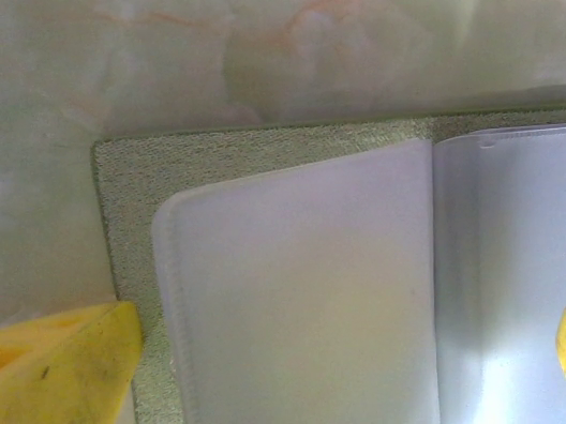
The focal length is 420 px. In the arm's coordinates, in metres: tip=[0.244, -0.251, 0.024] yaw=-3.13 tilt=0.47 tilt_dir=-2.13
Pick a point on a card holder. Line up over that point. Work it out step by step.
Card holder: at (267, 136)
Spot straight below the gripper: (342, 289)
Error right in the image ≈ -0.017 m
Error up in the image ≈ 0.036 m
Image right, in the arm's axes = (cos(yaw), sin(yaw)) = (cos(-3.13), sin(-3.13)) = (-1.000, -0.012)
Image up, in the arm's axes = (-sin(yaw), cos(yaw)) = (0.012, -1.000)
Move = error right · image right + error up · image up = -0.017 · (-1.000, -0.012) + 0.036 · (0.012, -1.000) = (0.017, -0.036) m
Goal = tip + move = (0.244, -0.251) + (0.017, -0.036) = (0.261, -0.287) m
Length of the move = √(0.017² + (-0.036)²) = 0.040 m
Lined up before moving (within 0.02 m)? 0.040 ≥ 0.02, so no
